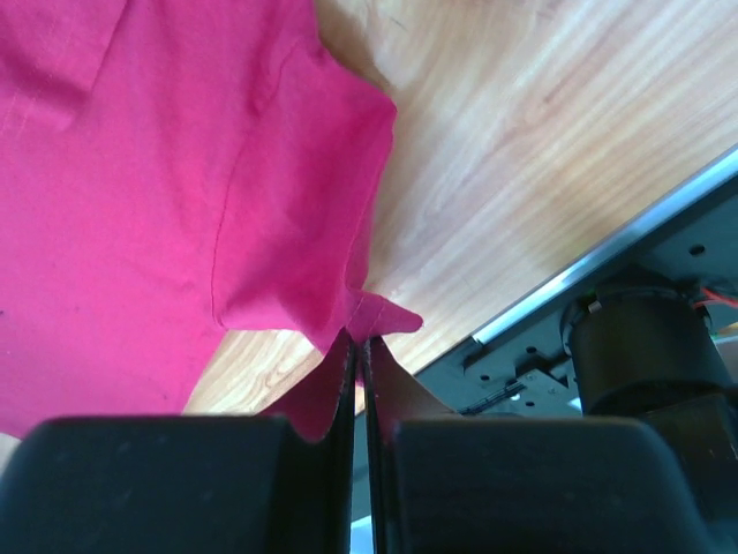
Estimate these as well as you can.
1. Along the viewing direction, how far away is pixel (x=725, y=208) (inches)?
Roughly 7.6in.
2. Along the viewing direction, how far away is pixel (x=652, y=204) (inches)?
Somewhere near 8.1in.
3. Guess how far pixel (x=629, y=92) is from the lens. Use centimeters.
About 17.6cm.
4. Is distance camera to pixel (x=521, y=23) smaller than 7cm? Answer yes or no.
No.
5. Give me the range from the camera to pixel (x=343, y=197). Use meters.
The camera is 0.224m from pixel (x=343, y=197).
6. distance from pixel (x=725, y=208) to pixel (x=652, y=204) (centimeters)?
~2.8cm
